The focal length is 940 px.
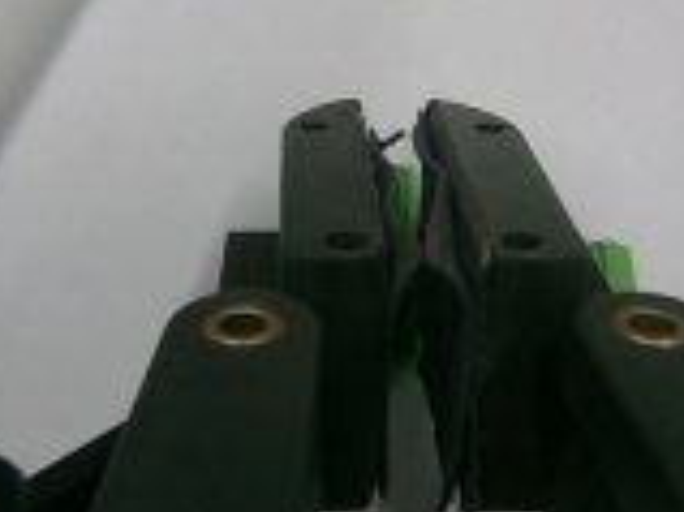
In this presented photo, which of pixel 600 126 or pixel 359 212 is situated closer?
pixel 359 212

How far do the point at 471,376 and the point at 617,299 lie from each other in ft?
0.05

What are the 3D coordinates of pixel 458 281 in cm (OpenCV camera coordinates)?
(1.1, 0.2, 8.7)

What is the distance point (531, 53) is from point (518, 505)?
6.2 cm

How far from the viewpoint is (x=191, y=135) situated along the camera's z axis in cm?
11.8

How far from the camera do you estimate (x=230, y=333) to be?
0.08m

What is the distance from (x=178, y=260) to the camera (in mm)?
111

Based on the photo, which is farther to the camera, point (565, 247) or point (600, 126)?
point (600, 126)

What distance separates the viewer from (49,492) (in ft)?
0.22

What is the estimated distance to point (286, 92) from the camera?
121 mm

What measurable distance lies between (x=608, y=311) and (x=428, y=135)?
34 mm

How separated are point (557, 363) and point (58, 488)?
0.04 meters

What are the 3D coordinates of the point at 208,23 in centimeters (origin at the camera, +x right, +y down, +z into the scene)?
(-1.8, -3.2, 12.6)

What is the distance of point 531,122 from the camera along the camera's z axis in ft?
0.39

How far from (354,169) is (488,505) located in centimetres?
3.5

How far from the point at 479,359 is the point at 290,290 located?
1.8cm

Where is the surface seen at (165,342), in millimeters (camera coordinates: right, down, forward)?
(-14, 7, 73)

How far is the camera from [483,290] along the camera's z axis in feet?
0.26

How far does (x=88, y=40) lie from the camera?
0.12 m

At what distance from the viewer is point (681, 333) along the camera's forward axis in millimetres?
75
